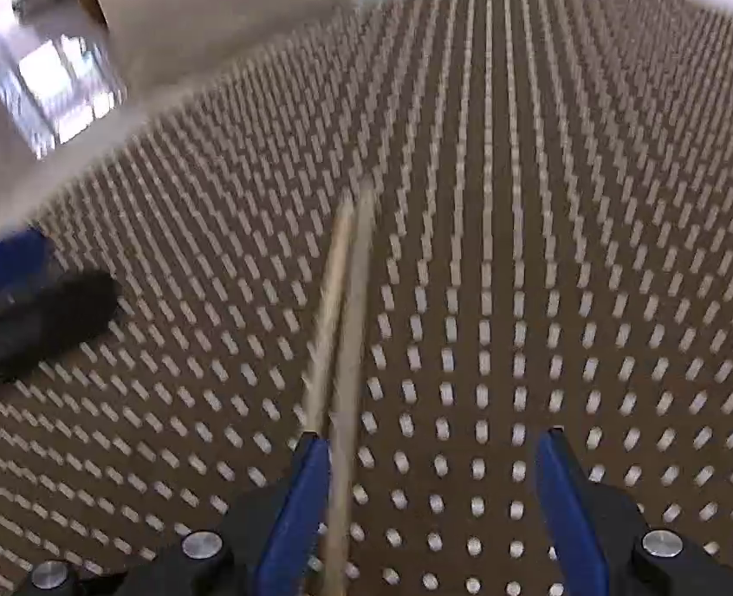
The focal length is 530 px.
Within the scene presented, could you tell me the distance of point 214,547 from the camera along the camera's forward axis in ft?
0.26

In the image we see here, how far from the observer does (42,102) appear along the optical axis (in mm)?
2488

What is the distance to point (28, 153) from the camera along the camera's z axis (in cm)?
216.5

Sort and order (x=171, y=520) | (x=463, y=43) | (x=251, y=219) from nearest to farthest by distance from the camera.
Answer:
(x=171, y=520)
(x=251, y=219)
(x=463, y=43)

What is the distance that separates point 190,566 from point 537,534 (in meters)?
0.10

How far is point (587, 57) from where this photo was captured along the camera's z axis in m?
0.26

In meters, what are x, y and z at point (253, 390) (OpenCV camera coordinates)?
(-0.041, 0.033, 0.188)

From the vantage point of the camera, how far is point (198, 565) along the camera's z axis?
0.246 feet

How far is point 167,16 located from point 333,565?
0.79m

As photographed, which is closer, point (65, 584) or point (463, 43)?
point (65, 584)

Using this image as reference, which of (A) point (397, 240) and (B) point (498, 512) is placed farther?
(A) point (397, 240)

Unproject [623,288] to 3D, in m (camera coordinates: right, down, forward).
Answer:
(0.092, -0.004, 0.178)

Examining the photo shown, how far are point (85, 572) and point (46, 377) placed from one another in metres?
0.09

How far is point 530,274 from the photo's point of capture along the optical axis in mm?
190

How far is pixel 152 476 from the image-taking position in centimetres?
17.7

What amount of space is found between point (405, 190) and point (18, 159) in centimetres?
269.6

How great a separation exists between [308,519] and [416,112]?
8.40 inches

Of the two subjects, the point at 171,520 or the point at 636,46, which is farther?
the point at 636,46

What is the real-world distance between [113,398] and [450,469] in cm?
13.7

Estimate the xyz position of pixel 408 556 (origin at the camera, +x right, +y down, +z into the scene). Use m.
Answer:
(0.011, 0.076, 0.145)

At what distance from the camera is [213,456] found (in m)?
0.18

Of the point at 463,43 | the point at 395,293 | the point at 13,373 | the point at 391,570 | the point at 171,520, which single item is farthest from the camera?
the point at 463,43

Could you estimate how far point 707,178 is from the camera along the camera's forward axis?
19.7 centimetres
